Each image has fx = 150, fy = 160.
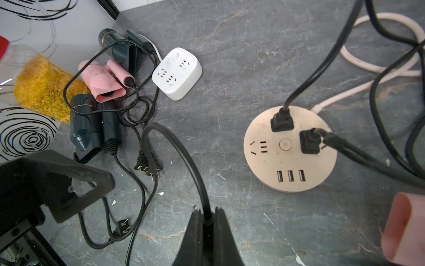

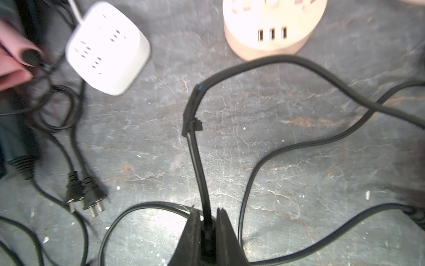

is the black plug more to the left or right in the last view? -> Left.
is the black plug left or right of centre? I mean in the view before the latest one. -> Right.
